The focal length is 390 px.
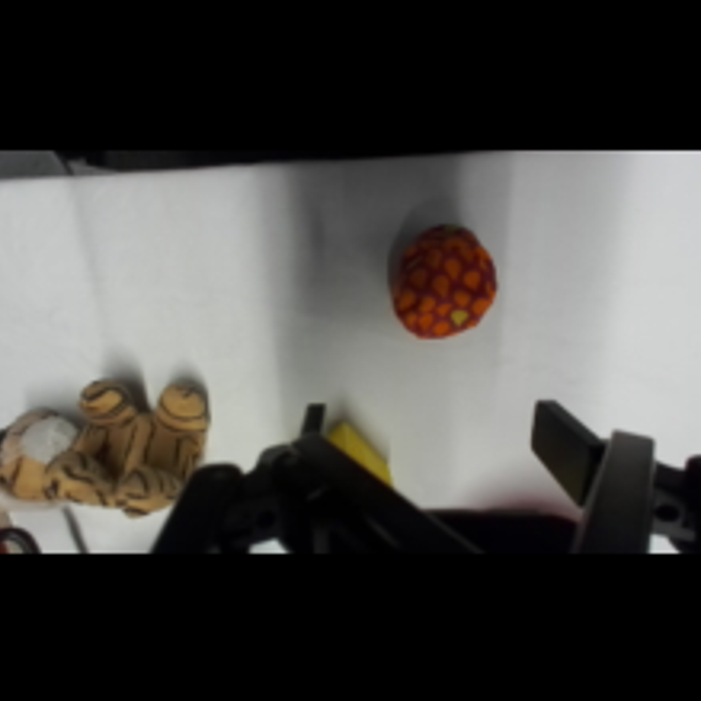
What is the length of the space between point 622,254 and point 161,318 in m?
0.327

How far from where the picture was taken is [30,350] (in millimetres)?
273

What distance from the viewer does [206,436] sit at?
0.295m

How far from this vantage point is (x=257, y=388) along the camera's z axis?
0.943 feet

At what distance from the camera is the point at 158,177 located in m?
0.248

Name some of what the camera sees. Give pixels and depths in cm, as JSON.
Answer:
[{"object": "toy", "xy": [113, 446], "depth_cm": 25.7}, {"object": "cube", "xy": [363, 449], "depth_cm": 28.6}, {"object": "ball", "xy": [443, 283], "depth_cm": 22.3}]

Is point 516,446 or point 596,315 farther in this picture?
point 516,446

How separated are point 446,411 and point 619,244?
0.554 feet

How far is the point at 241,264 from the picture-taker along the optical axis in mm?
264

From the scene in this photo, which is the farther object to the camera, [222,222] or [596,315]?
[596,315]

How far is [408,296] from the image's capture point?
0.744ft

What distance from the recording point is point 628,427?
30.7 centimetres

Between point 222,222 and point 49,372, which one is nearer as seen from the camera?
point 222,222

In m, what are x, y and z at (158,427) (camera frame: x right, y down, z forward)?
(-0.133, 0.054, 0.269)

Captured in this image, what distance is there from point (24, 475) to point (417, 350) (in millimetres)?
270

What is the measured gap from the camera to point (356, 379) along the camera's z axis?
0.288 meters

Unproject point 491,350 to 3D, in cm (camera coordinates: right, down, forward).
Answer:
(10.5, 0.0, 28.7)

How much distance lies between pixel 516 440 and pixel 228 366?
230 millimetres
